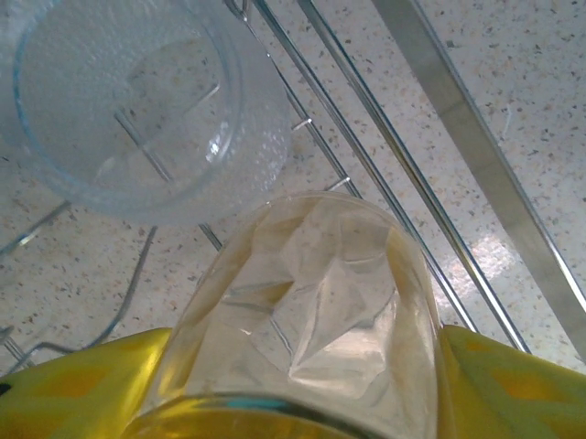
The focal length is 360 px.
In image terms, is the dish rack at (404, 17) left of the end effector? No.
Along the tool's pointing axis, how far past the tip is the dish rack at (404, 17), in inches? 4.9 inches.
